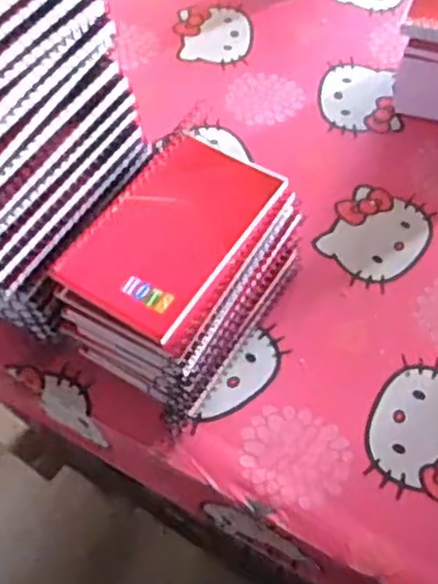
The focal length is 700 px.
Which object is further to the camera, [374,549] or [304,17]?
[304,17]

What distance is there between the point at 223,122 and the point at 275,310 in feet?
0.621

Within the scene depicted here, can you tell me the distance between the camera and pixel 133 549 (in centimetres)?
125.0

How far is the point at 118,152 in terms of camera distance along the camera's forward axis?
1.438ft

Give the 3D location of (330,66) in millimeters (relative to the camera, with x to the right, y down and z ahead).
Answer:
(98, -200, 609)

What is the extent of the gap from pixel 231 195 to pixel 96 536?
1.002m

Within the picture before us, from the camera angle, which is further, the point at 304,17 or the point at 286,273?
the point at 304,17

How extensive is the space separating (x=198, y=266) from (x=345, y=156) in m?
0.209

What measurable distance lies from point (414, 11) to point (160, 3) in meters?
0.264

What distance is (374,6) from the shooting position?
0.652m

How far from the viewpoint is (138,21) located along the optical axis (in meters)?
0.662

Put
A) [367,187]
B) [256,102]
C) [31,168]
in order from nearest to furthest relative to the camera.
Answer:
[31,168]
[367,187]
[256,102]

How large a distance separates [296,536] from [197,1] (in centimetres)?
50.0

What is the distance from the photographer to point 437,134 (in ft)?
1.844

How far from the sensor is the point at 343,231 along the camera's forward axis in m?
0.514

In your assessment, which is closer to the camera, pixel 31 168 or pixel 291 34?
pixel 31 168

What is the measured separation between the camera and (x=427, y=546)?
1.308 feet

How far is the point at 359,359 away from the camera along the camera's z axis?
0.459 metres

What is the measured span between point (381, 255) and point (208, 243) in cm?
15.2

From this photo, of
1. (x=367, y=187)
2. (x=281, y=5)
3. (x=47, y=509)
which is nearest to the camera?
(x=367, y=187)

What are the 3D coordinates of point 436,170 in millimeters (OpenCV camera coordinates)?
(171, -96, 540)

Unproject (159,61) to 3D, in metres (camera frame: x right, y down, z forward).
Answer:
(-0.053, -0.208, 0.630)

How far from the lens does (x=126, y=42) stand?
64.4 centimetres
